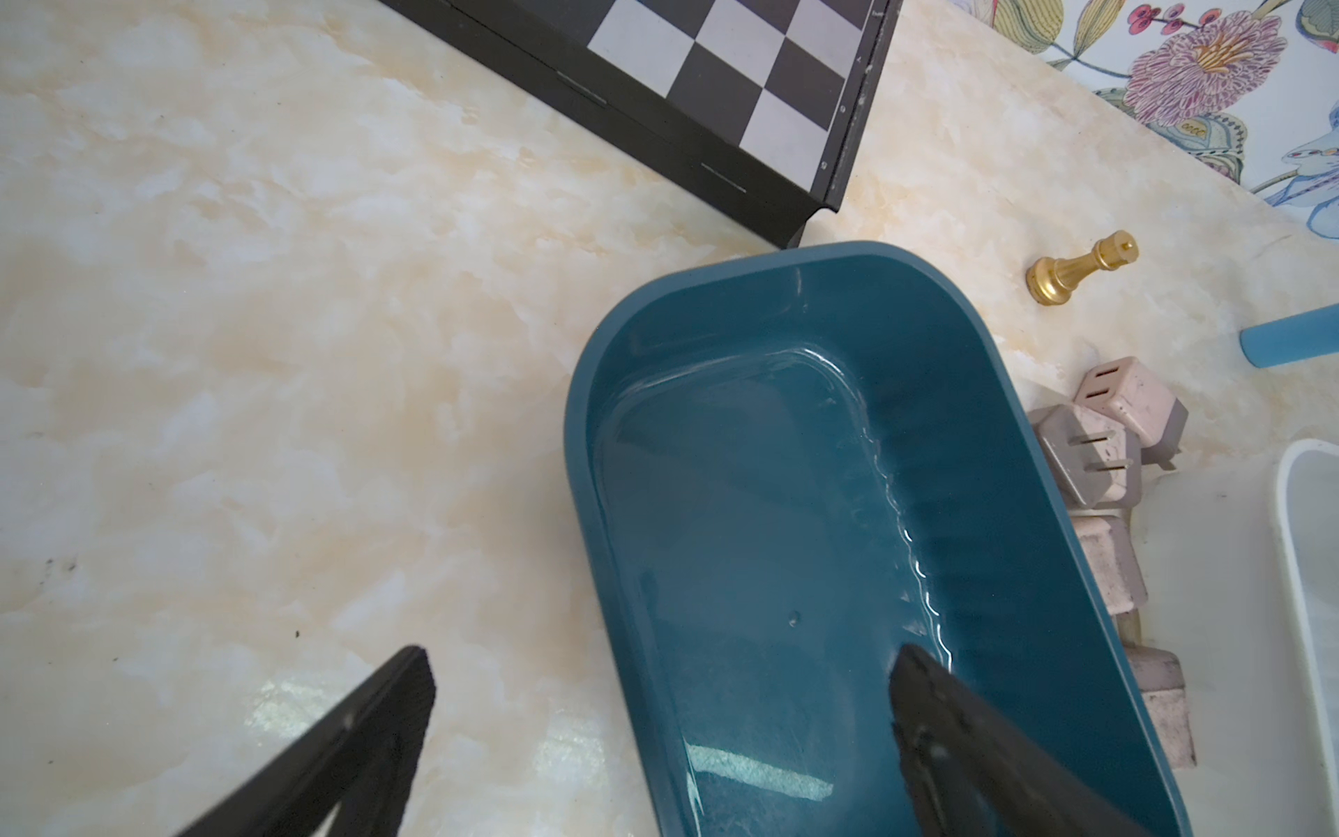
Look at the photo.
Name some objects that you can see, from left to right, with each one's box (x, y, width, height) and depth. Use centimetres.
black white chessboard: [517, 0, 362, 190], 21.3 cm
blue plastic tray: [566, 243, 623, 594], 21.0 cm
gold chess piece: [1027, 230, 112, 76], 28.0 cm

